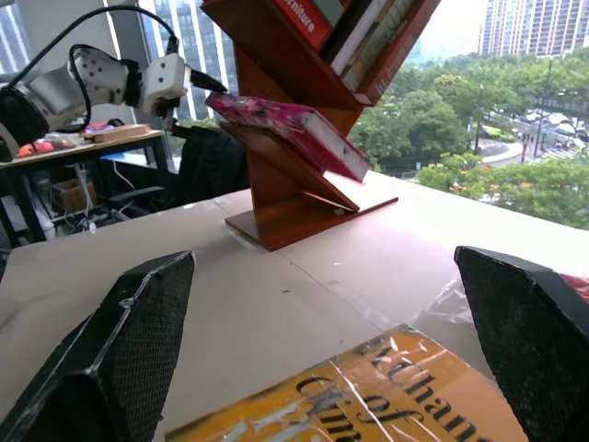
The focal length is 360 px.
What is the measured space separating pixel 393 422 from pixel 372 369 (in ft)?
0.15

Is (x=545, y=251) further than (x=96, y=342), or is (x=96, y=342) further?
(x=545, y=251)

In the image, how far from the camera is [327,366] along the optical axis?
11.26 inches

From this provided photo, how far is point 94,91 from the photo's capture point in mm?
445

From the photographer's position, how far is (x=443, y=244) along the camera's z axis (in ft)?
1.59

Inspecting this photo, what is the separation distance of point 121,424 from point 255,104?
410 millimetres

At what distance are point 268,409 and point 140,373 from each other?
0.21 metres

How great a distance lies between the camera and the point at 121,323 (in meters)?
0.06

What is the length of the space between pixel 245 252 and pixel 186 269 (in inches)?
17.06

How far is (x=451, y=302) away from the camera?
367mm

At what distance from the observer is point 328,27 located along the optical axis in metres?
0.44

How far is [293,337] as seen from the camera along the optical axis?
344mm

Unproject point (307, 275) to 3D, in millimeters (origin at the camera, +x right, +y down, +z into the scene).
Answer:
(25, 70, 450)

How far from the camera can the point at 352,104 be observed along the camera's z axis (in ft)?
1.73

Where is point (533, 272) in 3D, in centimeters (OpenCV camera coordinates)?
(5.1, 1.1, 7.3)

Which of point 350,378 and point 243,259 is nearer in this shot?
point 350,378

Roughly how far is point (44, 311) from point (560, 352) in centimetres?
51.4

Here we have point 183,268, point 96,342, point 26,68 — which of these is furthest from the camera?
point 26,68

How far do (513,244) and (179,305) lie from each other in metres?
0.50

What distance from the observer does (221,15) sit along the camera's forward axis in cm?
44.3

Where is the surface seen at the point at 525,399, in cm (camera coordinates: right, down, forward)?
(4.8, 3.6, 7.1)

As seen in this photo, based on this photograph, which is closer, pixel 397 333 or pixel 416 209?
pixel 397 333

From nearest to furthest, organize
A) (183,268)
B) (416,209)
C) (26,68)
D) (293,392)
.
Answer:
(183,268), (293,392), (26,68), (416,209)
